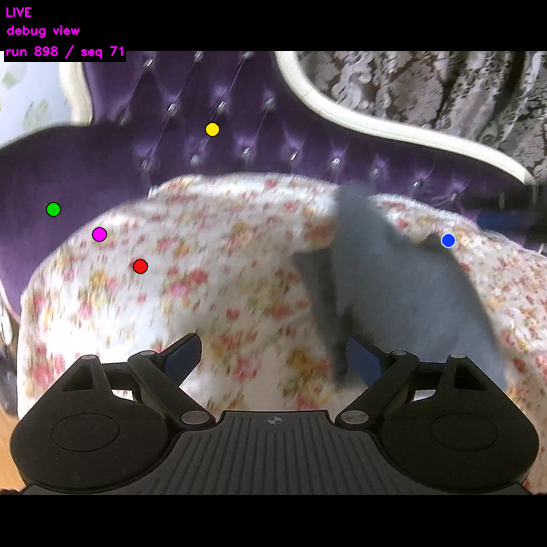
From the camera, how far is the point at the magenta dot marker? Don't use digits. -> thirty-three centimetres
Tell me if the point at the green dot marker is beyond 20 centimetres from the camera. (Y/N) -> Y
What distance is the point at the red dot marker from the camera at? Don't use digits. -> thirty centimetres
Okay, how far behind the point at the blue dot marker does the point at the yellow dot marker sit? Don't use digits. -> seven centimetres
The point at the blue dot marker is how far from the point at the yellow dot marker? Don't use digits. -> fifty-one centimetres
